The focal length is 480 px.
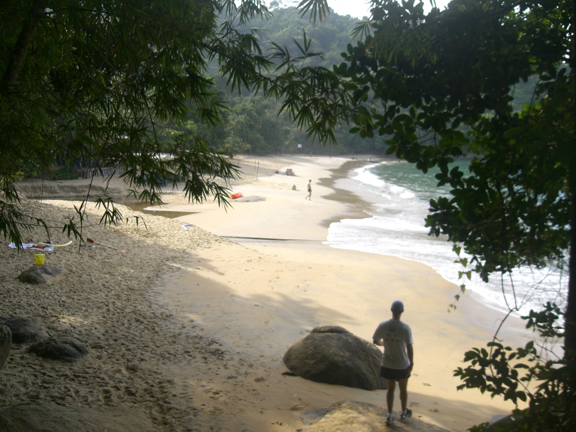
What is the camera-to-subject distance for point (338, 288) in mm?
9570

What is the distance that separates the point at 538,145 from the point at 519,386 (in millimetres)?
4962

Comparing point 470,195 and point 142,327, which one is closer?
point 470,195

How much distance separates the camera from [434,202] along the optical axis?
2264 mm

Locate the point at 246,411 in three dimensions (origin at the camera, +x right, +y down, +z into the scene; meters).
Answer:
(-0.38, 1.79, 4.45)

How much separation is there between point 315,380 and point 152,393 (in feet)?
5.78

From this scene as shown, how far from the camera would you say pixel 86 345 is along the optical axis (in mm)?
5422

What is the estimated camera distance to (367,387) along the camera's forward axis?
5375 millimetres

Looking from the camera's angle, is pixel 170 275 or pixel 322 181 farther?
pixel 322 181

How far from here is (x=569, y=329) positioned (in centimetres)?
203

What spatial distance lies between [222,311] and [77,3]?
5118 millimetres

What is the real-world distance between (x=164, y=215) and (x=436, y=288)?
11959mm

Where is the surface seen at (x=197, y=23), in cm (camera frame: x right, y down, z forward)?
(-83, -178, 446)

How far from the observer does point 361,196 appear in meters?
29.0

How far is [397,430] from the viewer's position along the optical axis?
407 centimetres

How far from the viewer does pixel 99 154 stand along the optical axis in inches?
145

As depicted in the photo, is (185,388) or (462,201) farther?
(185,388)

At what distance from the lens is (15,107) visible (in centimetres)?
367

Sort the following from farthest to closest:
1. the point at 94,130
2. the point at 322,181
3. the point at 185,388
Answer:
the point at 322,181 → the point at 185,388 → the point at 94,130

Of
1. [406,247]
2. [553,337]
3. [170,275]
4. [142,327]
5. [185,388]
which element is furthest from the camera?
[406,247]

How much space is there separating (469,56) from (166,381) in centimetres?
406

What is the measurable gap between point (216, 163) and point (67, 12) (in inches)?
60.2

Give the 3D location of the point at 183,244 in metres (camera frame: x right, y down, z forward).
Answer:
(-2.61, 0.70, 12.11)
